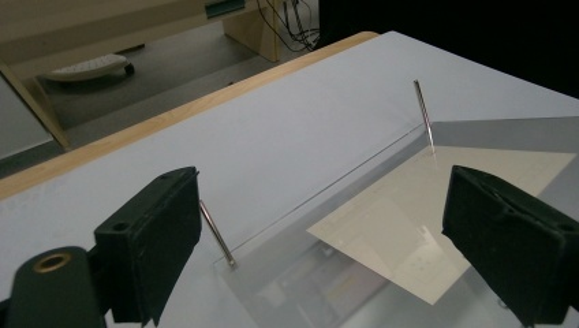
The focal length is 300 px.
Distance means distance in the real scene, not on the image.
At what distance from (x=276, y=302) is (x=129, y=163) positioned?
0.25m

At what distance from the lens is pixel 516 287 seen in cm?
6.9

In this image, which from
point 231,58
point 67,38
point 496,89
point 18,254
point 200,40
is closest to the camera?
point 18,254

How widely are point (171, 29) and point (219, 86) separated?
36.5 cm

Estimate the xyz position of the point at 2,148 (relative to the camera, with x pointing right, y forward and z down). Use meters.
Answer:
(-1.101, 1.127, -0.061)

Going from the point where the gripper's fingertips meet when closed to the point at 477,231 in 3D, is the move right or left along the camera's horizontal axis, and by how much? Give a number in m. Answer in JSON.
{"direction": "right", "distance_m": 0.042}

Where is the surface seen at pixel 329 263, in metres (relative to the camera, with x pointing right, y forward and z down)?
(0.037, 0.276, 0.092)

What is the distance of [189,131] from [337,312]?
11.57 inches

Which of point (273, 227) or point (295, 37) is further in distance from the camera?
point (295, 37)

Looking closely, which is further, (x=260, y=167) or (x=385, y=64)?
(x=385, y=64)

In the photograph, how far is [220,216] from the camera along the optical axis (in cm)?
31.3

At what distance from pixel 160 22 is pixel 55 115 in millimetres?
695

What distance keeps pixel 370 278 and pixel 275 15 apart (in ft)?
5.20

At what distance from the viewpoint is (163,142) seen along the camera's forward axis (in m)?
0.39

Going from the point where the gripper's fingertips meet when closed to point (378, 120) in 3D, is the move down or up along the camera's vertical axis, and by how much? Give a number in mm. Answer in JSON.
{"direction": "up", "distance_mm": 69}

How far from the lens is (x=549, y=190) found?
329mm

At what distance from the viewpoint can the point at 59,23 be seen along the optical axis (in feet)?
3.44

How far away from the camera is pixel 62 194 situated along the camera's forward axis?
0.34m

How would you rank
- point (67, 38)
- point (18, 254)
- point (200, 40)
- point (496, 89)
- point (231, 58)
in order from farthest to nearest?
point (200, 40), point (231, 58), point (67, 38), point (496, 89), point (18, 254)

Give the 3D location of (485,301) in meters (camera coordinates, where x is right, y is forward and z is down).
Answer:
(0.166, 0.249, 0.116)

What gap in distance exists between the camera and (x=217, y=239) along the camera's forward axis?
275 millimetres

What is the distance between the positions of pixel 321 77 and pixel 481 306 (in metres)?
0.38

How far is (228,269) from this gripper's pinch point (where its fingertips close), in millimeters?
195

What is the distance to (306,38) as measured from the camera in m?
1.92

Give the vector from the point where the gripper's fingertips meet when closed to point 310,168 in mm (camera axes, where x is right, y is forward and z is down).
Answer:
(15, 244, -2)

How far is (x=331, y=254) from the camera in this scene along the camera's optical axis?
0.28 meters

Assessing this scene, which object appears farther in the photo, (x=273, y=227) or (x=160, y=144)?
(x=160, y=144)
